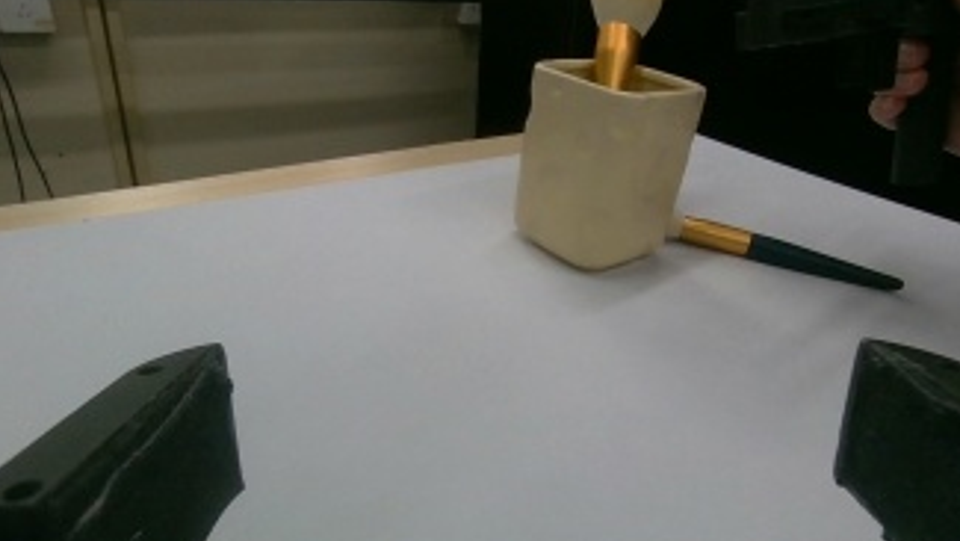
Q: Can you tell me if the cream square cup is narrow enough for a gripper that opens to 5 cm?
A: No.
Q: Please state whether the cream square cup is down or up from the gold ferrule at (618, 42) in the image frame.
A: Down.
